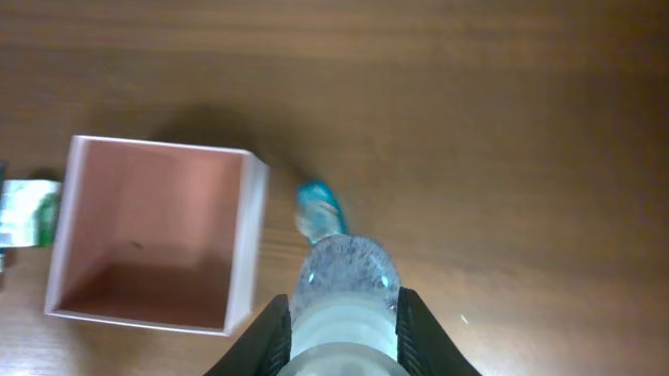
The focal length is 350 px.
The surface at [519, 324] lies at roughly 42.6 cm from the camera.
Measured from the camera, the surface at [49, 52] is 47.8 cm away.
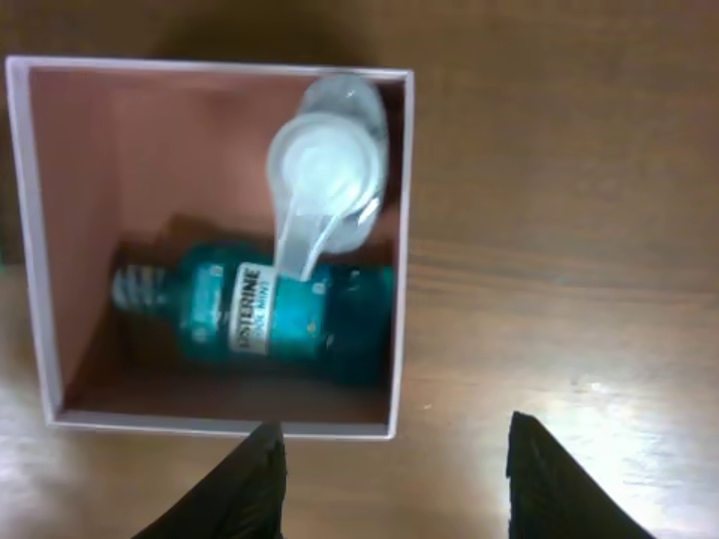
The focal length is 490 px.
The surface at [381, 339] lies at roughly 31.3 cm from the camera.
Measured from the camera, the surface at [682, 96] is 30.7 cm away.
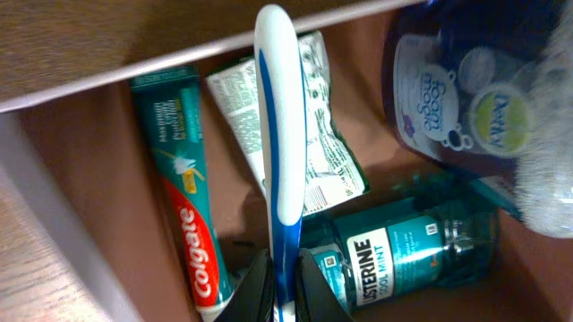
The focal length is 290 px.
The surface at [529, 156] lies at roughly 8.6 cm from the camera.
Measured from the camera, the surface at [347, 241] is 17.1 cm away.
